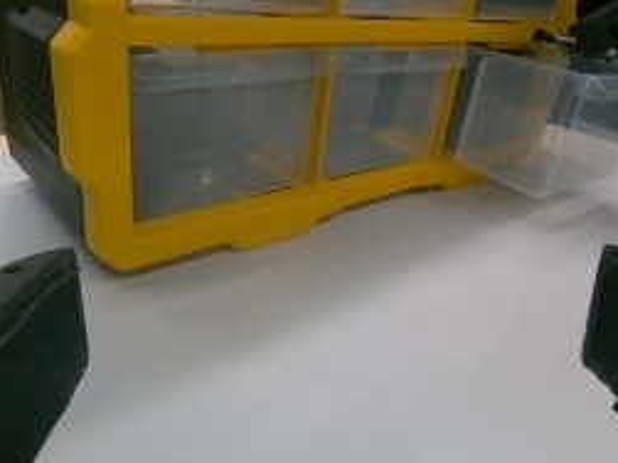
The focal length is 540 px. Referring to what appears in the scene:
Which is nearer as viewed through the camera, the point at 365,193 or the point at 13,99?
the point at 13,99

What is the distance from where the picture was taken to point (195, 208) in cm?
27.9

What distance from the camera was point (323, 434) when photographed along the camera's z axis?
18.7 centimetres

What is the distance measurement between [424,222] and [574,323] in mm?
115

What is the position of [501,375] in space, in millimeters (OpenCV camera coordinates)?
(81, 61, 229)

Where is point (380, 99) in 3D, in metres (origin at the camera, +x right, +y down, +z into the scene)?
(0.045, -0.083, 0.342)

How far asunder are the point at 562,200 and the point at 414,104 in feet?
0.503

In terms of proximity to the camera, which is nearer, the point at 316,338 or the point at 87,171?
the point at 87,171

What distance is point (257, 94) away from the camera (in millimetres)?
276

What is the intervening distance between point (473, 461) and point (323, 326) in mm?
85

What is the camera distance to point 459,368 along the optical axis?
0.230 metres

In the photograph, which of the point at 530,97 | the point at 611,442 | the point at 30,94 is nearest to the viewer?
the point at 611,442

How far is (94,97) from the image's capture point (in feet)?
0.666

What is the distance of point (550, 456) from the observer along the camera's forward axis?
0.193 metres

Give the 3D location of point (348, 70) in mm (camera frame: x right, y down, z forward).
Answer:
(21, -89, 296)

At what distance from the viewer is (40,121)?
258 mm

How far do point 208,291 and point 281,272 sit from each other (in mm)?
43

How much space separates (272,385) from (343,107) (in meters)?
0.180

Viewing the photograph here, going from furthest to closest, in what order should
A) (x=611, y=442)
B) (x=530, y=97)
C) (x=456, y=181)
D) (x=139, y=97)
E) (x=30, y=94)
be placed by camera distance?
(x=456, y=181) > (x=530, y=97) > (x=30, y=94) > (x=139, y=97) > (x=611, y=442)

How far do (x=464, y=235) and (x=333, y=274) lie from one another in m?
0.109

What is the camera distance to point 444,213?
37.7 cm

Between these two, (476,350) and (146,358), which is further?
(476,350)

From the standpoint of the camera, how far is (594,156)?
0.371m
